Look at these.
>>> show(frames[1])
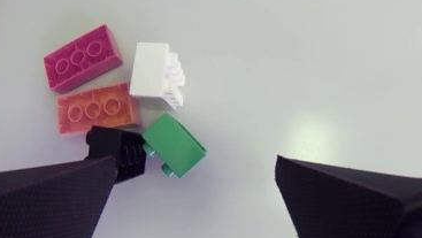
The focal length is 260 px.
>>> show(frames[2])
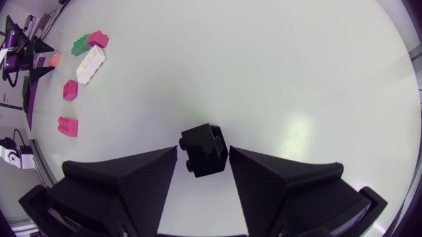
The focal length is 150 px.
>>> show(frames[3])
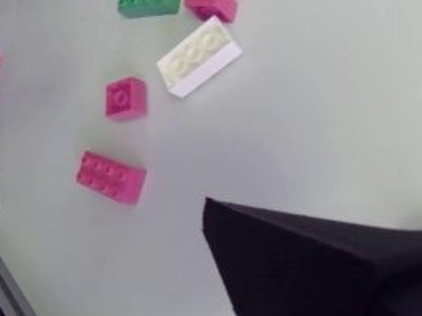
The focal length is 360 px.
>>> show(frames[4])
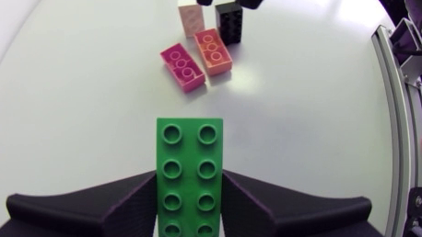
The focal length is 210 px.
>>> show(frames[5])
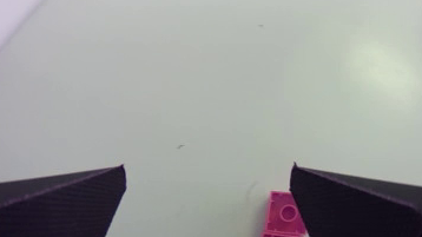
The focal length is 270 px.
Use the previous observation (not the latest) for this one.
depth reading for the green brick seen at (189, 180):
0.096 meters
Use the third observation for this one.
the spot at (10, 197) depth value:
0.403 meters
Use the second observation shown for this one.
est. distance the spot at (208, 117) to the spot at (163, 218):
0.143 meters
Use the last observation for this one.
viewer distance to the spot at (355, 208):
0.067 meters
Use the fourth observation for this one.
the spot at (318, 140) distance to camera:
0.233 meters
